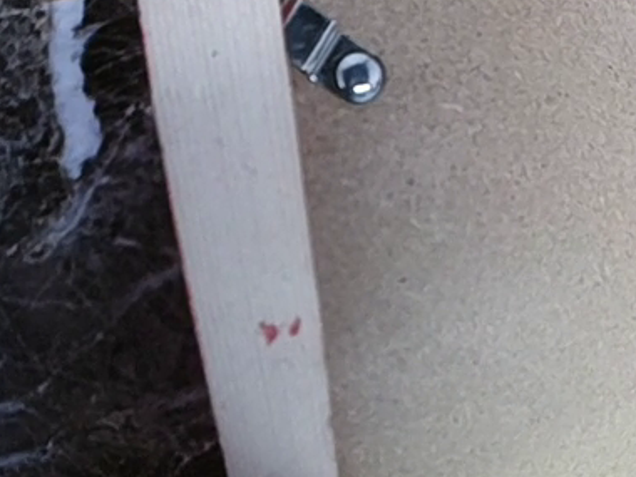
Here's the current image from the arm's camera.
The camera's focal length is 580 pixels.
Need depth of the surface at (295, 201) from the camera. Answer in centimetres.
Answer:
7.3 centimetres
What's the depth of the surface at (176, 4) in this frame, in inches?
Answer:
2.5 inches
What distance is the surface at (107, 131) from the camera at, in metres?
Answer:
0.076 metres
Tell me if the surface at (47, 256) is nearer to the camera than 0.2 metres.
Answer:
Yes
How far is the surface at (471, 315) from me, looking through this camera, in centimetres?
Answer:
9.0 centimetres
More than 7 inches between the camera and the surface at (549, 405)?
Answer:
No
